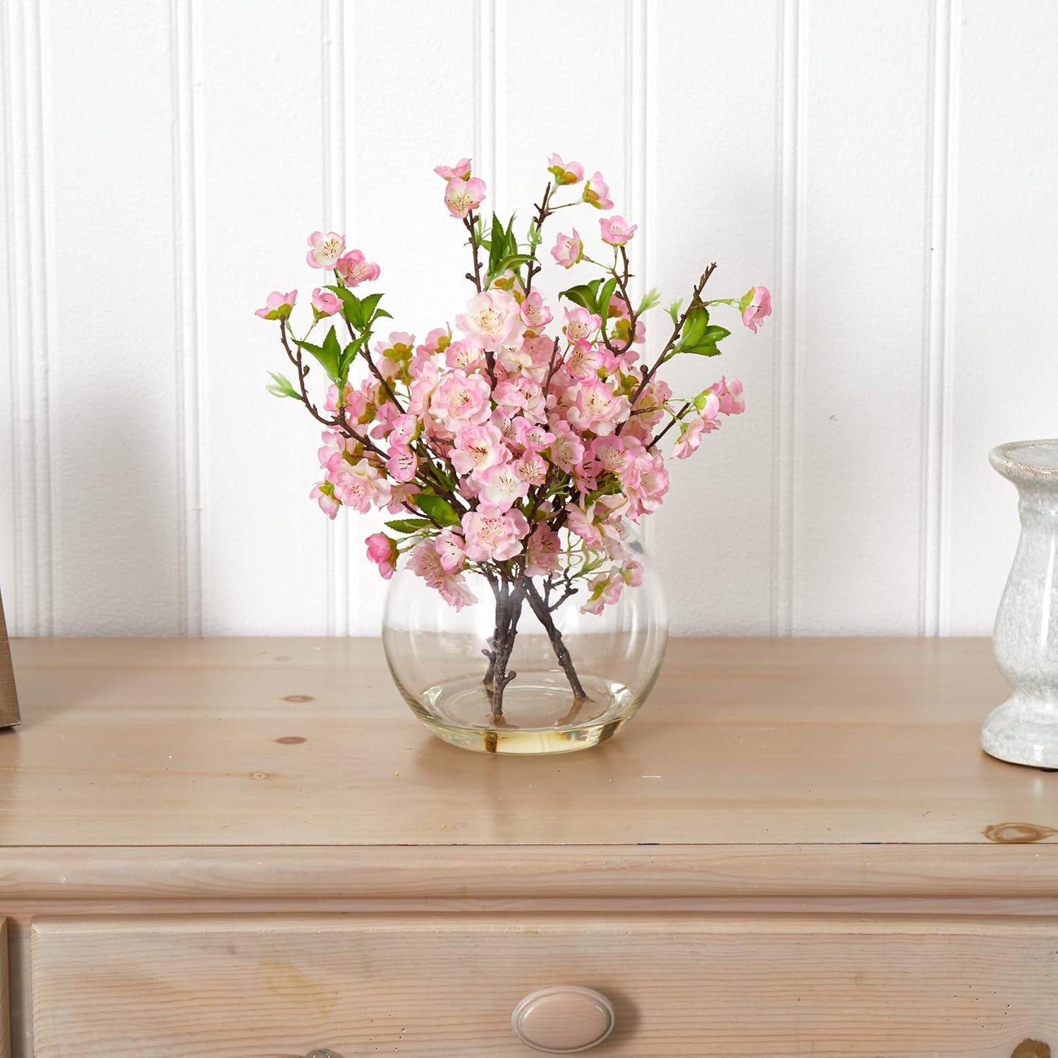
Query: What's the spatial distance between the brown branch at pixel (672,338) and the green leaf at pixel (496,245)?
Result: It's about 10.3cm.
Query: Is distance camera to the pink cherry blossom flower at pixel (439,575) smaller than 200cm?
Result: yes
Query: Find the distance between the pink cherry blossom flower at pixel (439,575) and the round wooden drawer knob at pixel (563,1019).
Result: Estimated: 23.0cm.
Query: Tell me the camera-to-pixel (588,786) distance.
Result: About 85.3cm from the camera.
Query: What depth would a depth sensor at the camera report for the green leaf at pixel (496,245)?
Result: It's 86.4cm away.
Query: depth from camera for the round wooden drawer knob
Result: The camera is 78.5cm from the round wooden drawer knob.
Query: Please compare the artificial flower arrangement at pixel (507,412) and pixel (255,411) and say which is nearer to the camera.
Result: The artificial flower arrangement at pixel (507,412), by the look of it.
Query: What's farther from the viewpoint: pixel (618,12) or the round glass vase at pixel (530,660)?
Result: Pixel (618,12), it's more distant.
